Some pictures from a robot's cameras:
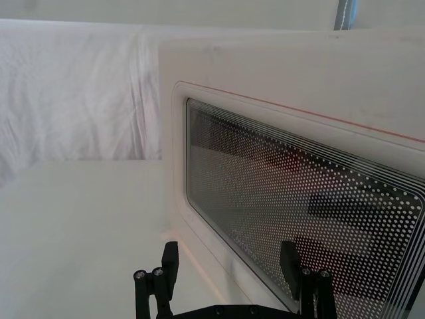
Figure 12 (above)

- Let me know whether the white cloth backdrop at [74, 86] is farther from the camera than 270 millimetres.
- yes
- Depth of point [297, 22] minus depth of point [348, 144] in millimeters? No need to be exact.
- 721 millimetres
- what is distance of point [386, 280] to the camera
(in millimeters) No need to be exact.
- 129 millimetres
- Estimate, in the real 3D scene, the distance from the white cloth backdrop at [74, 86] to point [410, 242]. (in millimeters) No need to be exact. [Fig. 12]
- 677 millimetres
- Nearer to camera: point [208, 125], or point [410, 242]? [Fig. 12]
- point [410, 242]
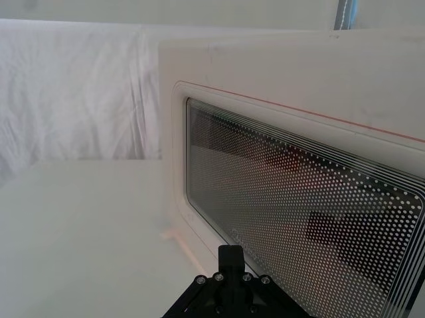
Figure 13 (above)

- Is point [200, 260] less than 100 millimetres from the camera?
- no
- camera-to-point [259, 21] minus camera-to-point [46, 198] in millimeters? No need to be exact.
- 394 millimetres
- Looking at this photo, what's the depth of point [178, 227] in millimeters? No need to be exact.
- 351 millimetres
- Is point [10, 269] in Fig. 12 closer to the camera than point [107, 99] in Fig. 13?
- yes
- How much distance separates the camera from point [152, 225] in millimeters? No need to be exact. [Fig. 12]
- 390 millimetres
